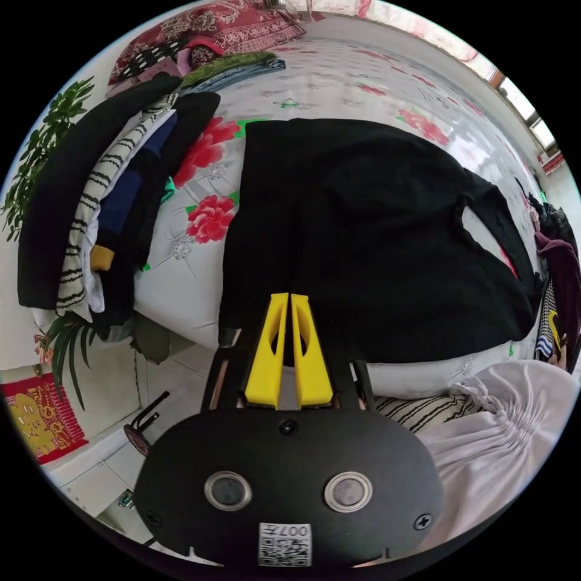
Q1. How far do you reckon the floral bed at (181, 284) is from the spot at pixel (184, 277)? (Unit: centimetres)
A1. about 0.9 centimeters

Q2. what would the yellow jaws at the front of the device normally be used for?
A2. gripping and picking things up

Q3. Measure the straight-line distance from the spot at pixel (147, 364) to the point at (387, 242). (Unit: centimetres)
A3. about 167.5 centimeters

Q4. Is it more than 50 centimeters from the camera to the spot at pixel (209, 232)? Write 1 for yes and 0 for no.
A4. 0

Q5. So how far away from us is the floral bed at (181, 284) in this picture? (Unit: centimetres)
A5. about 18.1 centimeters

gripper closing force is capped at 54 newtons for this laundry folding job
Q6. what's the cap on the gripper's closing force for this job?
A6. it's capped at 54 newtons.

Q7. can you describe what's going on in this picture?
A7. a gripper is held over a bed with a flowery cover, and a dark garment is spread out in front of it. there's a stack of folded clothes on the left and more clothes piled over on the right. some green leaves and a red and yellow mat show up at the left side.

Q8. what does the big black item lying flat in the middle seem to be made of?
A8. it looks like it's made of soft fabric.

